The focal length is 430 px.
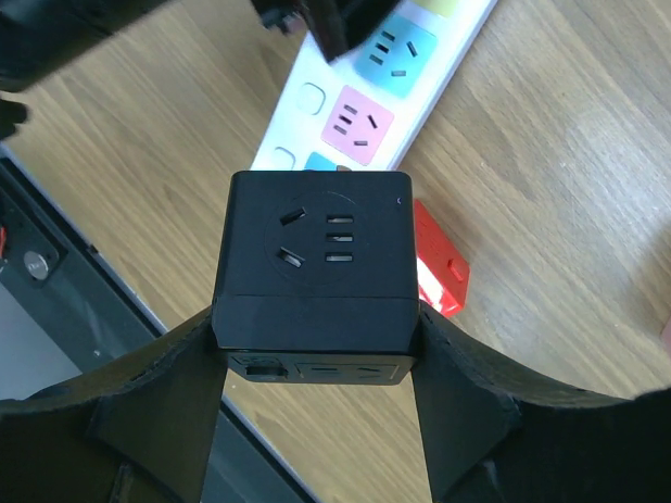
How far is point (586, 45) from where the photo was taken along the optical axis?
0.215 meters

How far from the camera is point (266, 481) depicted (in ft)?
1.404

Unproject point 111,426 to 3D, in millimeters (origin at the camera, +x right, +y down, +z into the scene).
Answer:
(-38, 29, 71)

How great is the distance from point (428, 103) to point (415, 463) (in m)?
0.285

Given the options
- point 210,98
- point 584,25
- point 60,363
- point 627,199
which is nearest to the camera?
point 584,25

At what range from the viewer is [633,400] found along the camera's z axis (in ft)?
0.127

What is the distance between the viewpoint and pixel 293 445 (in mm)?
396

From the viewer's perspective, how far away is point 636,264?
9.58 inches

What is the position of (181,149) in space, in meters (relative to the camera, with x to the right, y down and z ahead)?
(-0.115, -0.077, 0.321)

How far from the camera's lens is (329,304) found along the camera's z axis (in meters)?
0.121

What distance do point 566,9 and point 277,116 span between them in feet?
0.527

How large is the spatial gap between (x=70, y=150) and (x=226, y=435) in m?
0.299

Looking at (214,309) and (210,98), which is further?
(210,98)

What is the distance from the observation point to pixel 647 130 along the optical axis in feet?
0.719

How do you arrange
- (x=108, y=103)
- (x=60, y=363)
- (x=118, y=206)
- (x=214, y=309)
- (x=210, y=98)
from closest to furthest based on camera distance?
(x=214, y=309) → (x=210, y=98) → (x=108, y=103) → (x=118, y=206) → (x=60, y=363)

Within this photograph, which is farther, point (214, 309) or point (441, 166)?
point (441, 166)

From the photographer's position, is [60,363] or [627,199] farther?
[60,363]

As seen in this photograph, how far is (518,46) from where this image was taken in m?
0.225

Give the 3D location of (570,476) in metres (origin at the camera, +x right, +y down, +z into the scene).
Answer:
(0.027, 0.026, 0.049)

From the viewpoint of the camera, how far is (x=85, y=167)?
36.1cm

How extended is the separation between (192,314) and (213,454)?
0.166m

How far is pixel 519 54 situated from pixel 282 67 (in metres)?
0.140

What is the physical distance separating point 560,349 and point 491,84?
0.563 feet
